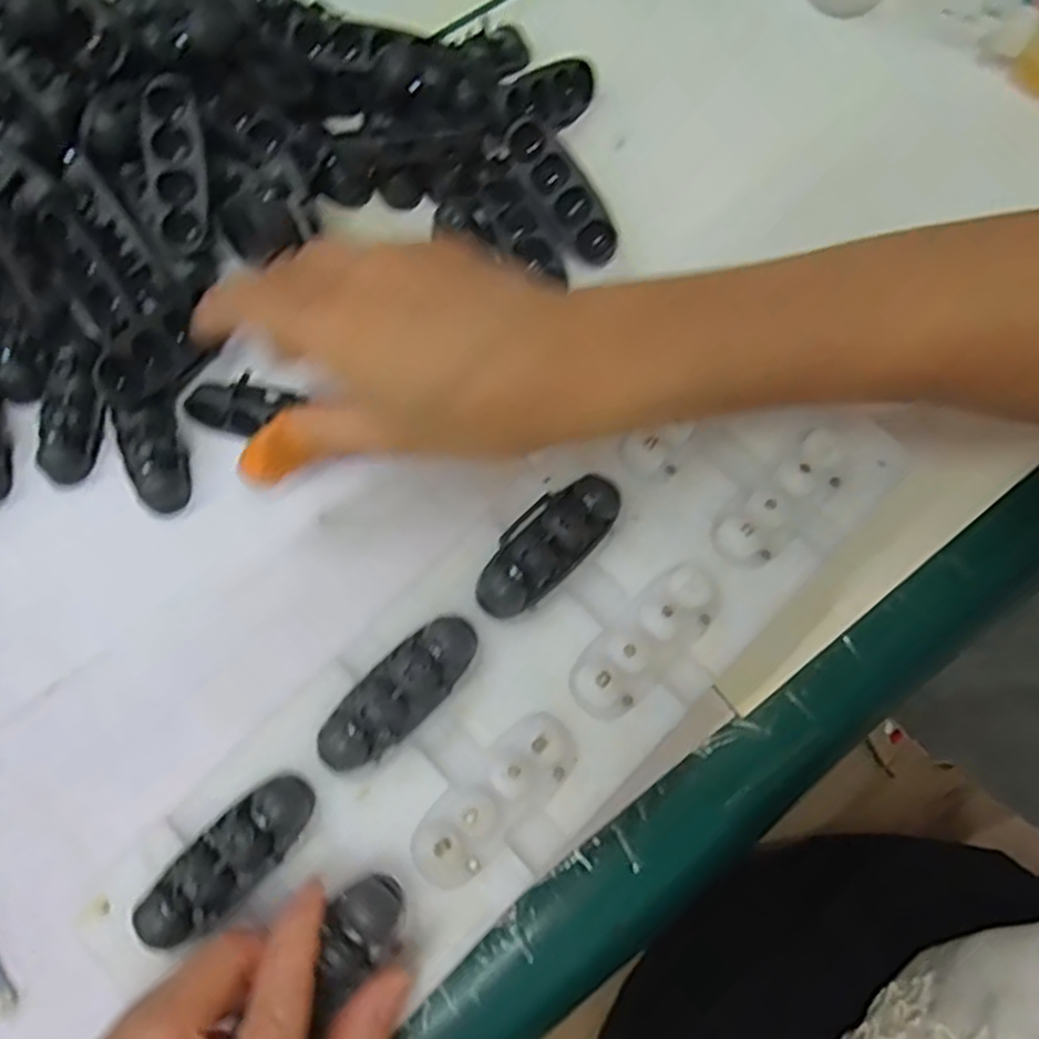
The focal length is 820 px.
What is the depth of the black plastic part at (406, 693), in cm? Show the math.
Opposite edges: (324, 764), (471, 625)
Physical size ≈ 6.7 cm
Size in pixels = sqrt((471 - 324)^2 + (764 - 625)^2) = 202 px
Depth = focal length * physical size / size in pixels = 820 * 6.7 / 202 = 27.2 cm
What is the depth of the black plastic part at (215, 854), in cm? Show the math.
Opposite edges: (304, 779), (146, 947)
Physical size ≈ 7.3 cm
Size in pixels = sqrt((304 - 146)^2 + (947 - 779)^2) = 231 px
Depth = focal length * physical size / size in pixels = 820 * 7.3 / 231 = 25.9 cm
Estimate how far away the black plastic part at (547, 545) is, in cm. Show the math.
Opposite edges: (480, 606), (611, 481)
Physical size ≈ 6.4 cm
Size in pixels = sqrt((611 - 480)^2 + (606 - 481)^2) = 181 px
Depth = focal length * physical size / size in pixels = 820 * 6.4 / 181 = 29.0 cm
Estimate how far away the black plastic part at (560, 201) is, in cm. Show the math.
Opposite edges: (511, 124), (609, 260)
Physical size ≈ 7.0 cm
Size in pixels = sqrt((609 - 511)^2 + (260 - 124)^2) = 168 px
Depth = focal length * physical size / size in pixels = 820 * 7.0 / 168 = 34.2 cm
